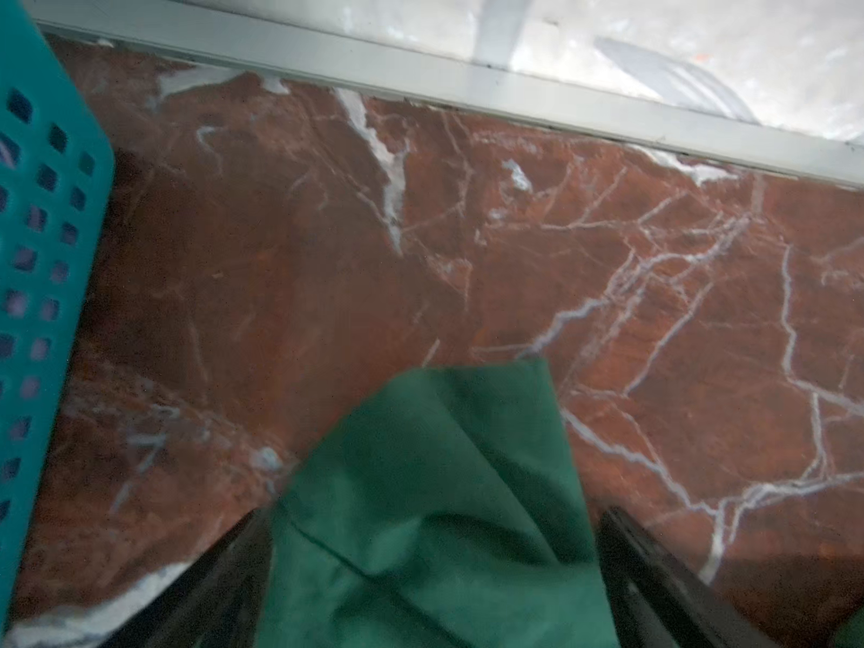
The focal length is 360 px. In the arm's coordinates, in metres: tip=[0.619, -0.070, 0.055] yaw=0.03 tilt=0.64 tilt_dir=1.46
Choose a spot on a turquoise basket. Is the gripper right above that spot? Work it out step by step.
Turquoise basket: pixel (14, 149)
Going straight down, the gripper lands at: (421, 492)
Offset right in the image ≈ -0.106 m
Offset up in the image ≈ 0.090 m
Image right, in the arm's axes = (cos(yaw), sin(yaw)) = (cos(0.03), sin(0.03)) = (1.000, 0.030)
Image up, in the arm's axes = (-sin(yaw), cos(yaw)) = (-0.030, 1.000)
Move = offset right × image right + offset up × image up = -0.106 × (1.000, 0.030) + 0.090 × (-0.030, 1.000) = (-0.109, 0.087) m
Target = tip + move = (0.619, -0.070) + (-0.109, 0.087) = (0.510, 0.017) m
Distance to move = √((-0.109)² + 0.087²) = 0.139 m
Lined up (within 0.02 m)? 0.139 ≥ 0.02, so no
